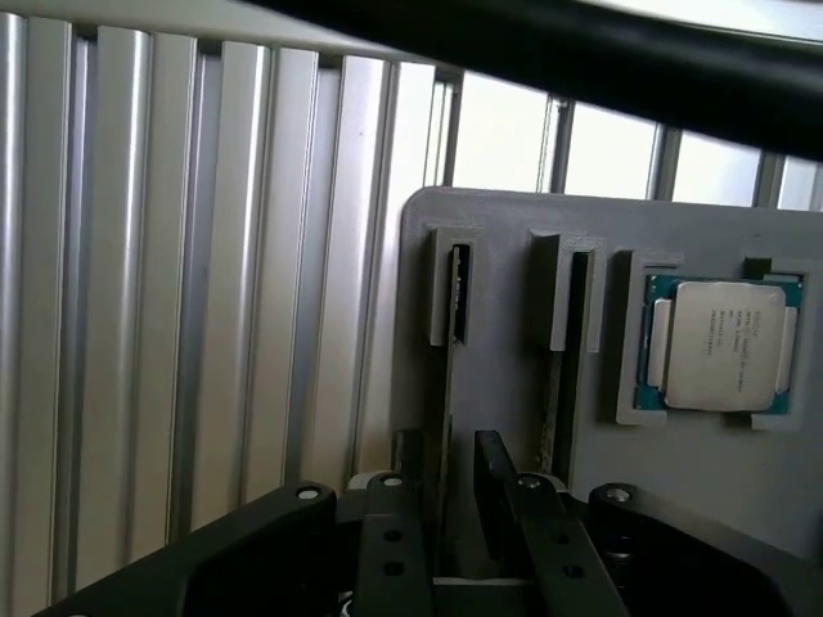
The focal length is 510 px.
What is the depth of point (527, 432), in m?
0.176
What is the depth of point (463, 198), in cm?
17.1
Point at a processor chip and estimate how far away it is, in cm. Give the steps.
Pixel: (718, 337)
Opposite edges: (643, 341), (791, 348)
Size in pixels = √((791 - 643)² + (348 - 341)²) = 148 px
Physical size ≈ 5.0 cm
Depth = focal length · physical size / size in pixels = 510 · 5.0 / 148 = 17.2 cm
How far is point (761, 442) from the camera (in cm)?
18.2
